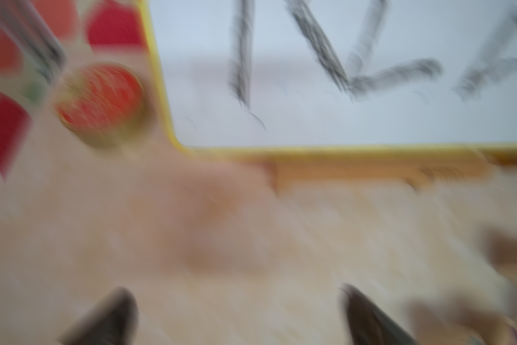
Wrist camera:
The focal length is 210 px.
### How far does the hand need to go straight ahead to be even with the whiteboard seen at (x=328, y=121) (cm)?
about 11.6 cm

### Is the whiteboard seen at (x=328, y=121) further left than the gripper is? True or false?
false

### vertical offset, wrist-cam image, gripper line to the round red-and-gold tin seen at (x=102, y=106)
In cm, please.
up by 5.3 cm

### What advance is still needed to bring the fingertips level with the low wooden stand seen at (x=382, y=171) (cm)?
about 10.3 cm

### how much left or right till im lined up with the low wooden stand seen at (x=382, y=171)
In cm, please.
right by 12.7 cm

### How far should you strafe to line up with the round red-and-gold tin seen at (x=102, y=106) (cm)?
left by 15.3 cm

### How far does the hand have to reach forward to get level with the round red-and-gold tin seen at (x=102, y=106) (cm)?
about 18.6 cm

